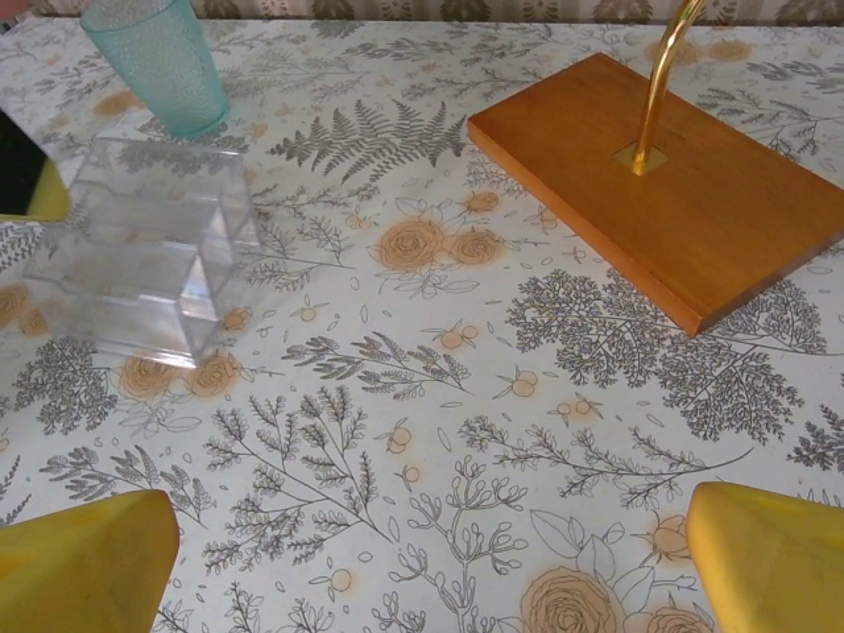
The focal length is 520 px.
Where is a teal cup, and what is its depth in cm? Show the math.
Pixel: (150, 40)
Opposite edges: (128, 85), (201, 28)
Size in pixels = sqrt((201 - 128)^2 + (85 - 28)^2) = 93 px
Physical size: about 7.0 cm
Distance = focal length * physical size / size in pixels = 520 * 7.0 / 93 = 39.1 cm
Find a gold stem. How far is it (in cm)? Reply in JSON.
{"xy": [661, 62], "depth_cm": 26.5}
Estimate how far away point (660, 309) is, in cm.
27.6
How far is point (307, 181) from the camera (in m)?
0.380
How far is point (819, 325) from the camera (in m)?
0.257
